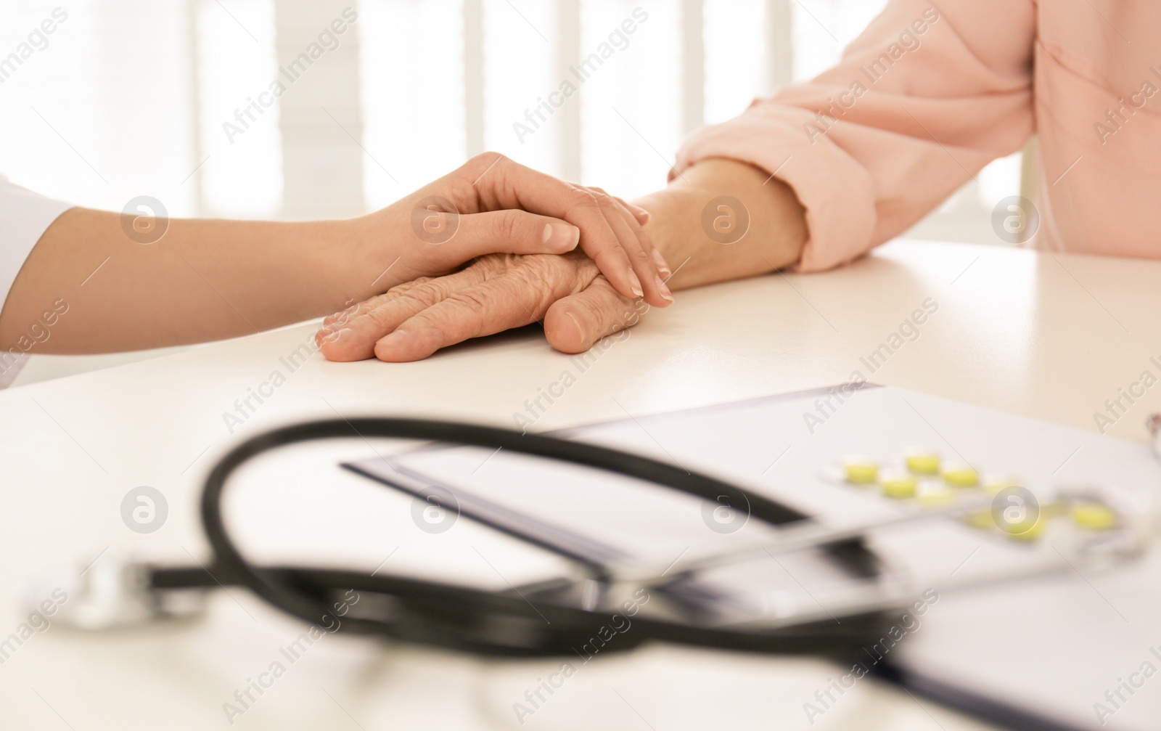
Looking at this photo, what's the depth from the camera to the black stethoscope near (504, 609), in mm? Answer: That's 500 millimetres.
